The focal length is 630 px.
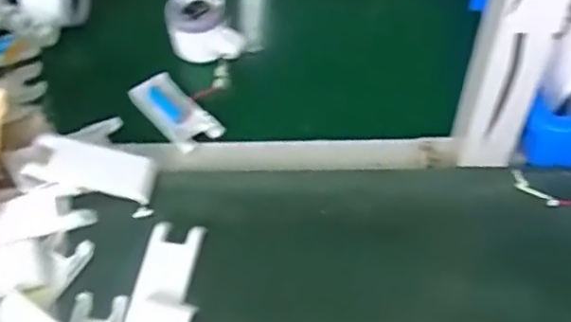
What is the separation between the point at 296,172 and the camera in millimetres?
562

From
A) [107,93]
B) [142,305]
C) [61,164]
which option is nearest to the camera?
[142,305]

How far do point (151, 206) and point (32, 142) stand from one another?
11.5 centimetres

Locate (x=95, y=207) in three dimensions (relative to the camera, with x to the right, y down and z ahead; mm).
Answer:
(-162, 40, 539)

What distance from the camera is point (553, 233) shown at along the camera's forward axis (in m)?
0.51

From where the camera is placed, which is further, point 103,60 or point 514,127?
point 103,60

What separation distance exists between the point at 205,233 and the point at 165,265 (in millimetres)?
41

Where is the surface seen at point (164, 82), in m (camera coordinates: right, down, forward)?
(-0.119, -0.077, 0.627)

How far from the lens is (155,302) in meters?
0.48

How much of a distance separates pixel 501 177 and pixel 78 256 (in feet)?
1.18

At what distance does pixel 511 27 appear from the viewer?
1.358ft

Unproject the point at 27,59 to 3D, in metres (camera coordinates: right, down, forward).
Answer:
(-0.270, -0.106, 0.671)

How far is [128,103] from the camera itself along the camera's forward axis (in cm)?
60.3

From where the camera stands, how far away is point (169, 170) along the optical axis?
0.56 meters

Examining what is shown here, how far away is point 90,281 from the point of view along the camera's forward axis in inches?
20.31

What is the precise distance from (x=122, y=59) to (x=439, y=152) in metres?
0.34

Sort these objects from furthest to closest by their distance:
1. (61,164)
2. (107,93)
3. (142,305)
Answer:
1. (107,93)
2. (61,164)
3. (142,305)

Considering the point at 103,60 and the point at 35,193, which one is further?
the point at 103,60

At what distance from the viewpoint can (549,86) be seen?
53.7 cm

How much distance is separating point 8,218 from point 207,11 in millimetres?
272

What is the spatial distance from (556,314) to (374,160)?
0.19 metres

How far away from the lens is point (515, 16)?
40.6 centimetres

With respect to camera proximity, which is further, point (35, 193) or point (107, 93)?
point (107, 93)
